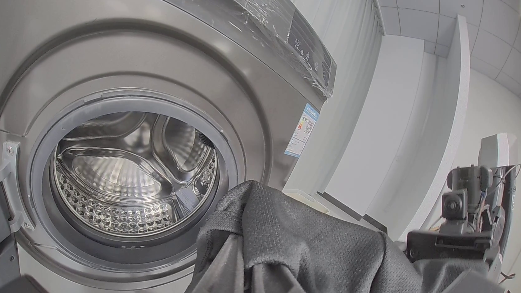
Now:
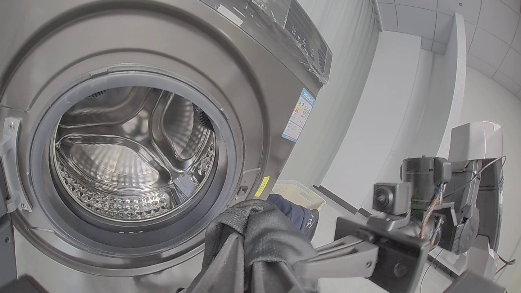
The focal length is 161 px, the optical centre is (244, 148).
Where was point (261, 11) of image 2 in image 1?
[262, 26]
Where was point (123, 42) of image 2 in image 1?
[117, 65]
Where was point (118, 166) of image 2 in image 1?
[121, 177]
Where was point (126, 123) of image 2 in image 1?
[128, 136]
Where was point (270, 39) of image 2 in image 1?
[272, 55]
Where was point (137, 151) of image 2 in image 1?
[139, 163]
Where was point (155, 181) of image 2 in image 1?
[157, 192]
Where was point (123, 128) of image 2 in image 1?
[125, 141]
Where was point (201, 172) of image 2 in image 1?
[203, 183]
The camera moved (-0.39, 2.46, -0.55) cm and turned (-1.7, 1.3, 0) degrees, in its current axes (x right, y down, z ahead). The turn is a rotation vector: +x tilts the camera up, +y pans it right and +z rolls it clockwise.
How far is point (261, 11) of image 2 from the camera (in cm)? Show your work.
In image 1: (262, 26)
Lens distortion: too large to triangulate
Estimated depth ≈ 17.9 cm
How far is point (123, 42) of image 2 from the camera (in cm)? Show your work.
In image 1: (117, 65)
Lens distortion: too large to triangulate
Estimated depth ≈ 12.7 cm
